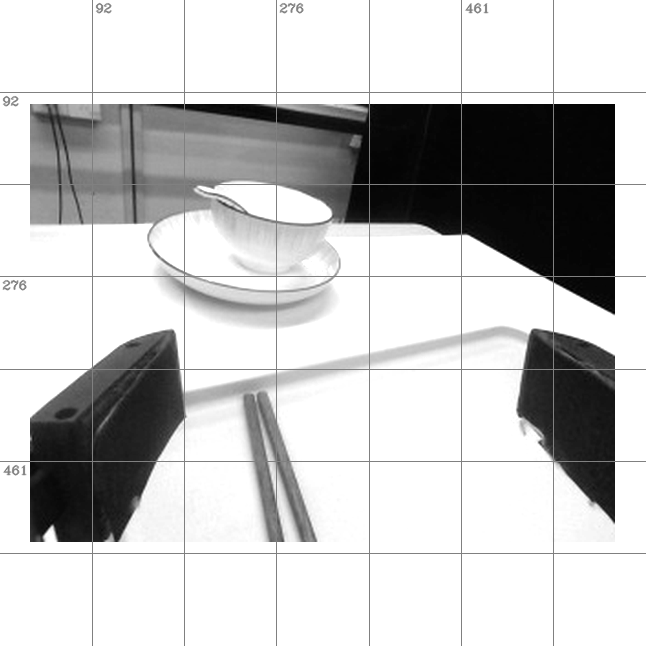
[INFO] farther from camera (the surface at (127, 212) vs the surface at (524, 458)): surface at (127, 212)
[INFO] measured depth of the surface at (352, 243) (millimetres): 524
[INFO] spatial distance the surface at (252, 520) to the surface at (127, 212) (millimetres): 1515
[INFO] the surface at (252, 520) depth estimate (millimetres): 181
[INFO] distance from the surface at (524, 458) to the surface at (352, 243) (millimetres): 339
